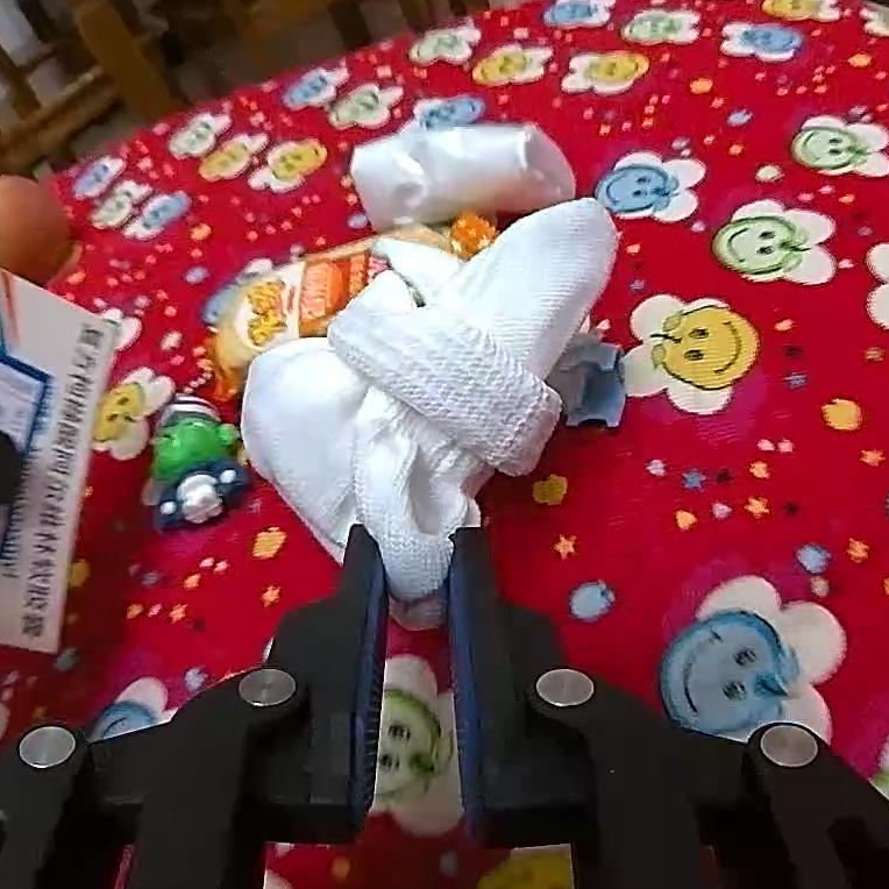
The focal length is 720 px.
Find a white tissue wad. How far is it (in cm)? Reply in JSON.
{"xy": [493, 165], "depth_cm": 21.0}
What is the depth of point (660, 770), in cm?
6.2
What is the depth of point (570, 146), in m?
0.254
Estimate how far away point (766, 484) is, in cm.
14.6
